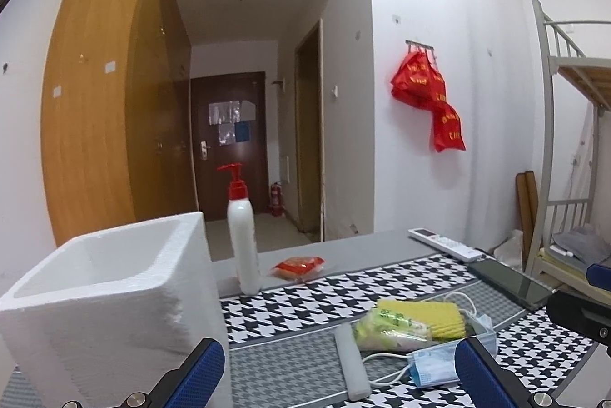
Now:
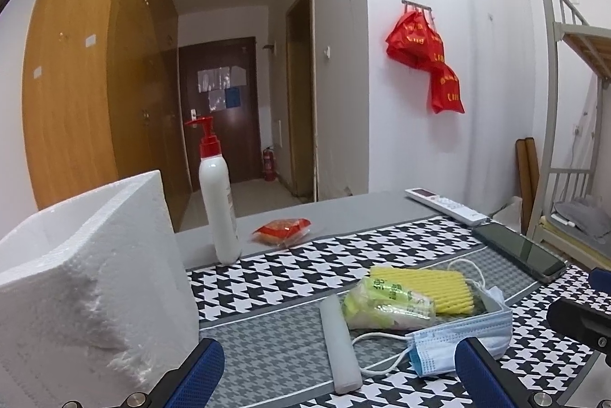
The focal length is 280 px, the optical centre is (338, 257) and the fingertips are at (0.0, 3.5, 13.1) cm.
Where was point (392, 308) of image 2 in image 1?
[395, 333]
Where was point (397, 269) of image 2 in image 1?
[400, 302]
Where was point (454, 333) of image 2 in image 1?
[447, 352]
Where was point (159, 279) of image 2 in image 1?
[207, 304]
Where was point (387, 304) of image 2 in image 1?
[391, 329]
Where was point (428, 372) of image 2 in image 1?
[425, 383]
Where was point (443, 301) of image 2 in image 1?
[439, 327]
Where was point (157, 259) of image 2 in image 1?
[203, 288]
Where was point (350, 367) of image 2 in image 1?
[360, 380]
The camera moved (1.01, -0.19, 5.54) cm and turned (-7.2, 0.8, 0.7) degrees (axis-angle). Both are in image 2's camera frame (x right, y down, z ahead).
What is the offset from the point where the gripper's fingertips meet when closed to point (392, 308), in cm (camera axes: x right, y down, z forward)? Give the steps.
Same point in image 1: (395, 333)
Lens distortion: too large to triangulate
Depth ≈ 24.3 cm
Right of the camera = (x - centre x) * depth / focal length = (392 - 338) * 24.3 / 280 = 4.7 cm
Down from the camera = (y - centre y) * depth / focal length = (308 - 257) * 24.3 / 280 = 4.4 cm
Offset = (right, down, depth) - fingertips = (4.7, 4.4, 24.3) - (0.0, 3.5, 13.1) = (4.7, 0.9, 11.2) cm
Between the fingers? no
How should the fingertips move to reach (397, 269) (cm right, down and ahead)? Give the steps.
Same point in image 1: (400, 302)
Lens distortion: small
Corrected for the turn = (400, 302) rotated by (7.2, -0.8, -0.7) degrees = (396, 266)
Disparity in y = 266 - 269 = -3 px, too small to triangulate
Depth ≈ 31.9 cm
Right of the camera = (x - centre x) * depth / focal length = (397 - 338) * 31.9 / 280 = 6.7 cm
Down from the camera = (y - centre y) * depth / focal length = (269 - 257) * 31.9 / 280 = 1.4 cm
Offset = (right, down, depth) - fingertips = (6.7, 1.4, 31.9) - (0.0, 3.5, 13.1) = (6.7, -2.1, 18.8) cm
Between the fingers? no
